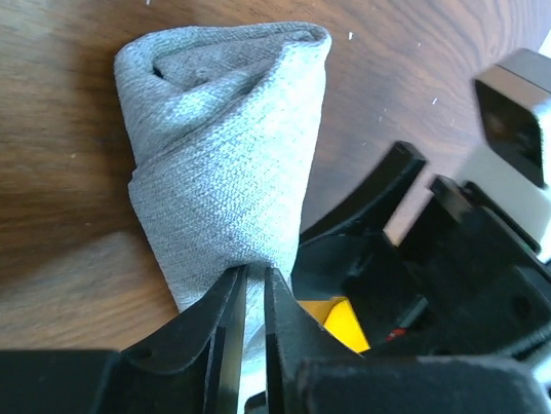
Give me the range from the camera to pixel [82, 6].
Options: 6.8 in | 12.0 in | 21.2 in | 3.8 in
3.8 in
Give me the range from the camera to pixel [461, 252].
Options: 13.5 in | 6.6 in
6.6 in
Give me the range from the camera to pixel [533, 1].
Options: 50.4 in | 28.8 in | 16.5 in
16.5 in
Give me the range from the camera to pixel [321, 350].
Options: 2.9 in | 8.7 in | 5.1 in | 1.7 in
2.9 in
